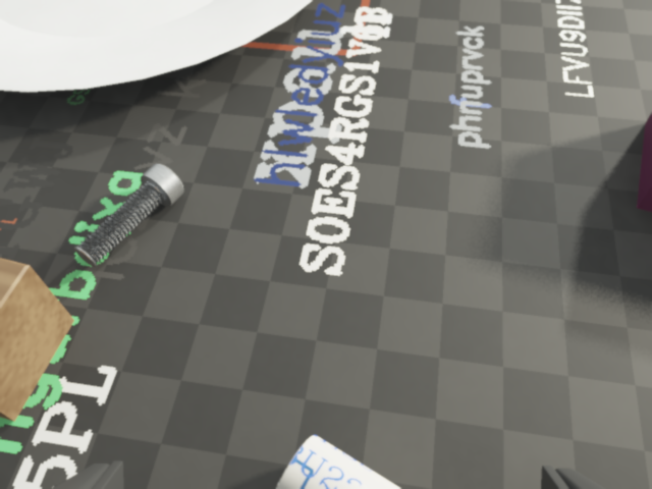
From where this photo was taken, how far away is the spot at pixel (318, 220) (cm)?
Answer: approximately 17.8 cm
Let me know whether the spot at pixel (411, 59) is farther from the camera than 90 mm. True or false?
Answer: true
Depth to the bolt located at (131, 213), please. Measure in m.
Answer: approximately 0.171 m
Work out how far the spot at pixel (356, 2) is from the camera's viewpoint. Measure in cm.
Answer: approximately 24.2 cm
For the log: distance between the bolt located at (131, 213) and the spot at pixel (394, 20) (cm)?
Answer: approximately 13.3 cm
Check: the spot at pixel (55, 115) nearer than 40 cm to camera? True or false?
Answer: true
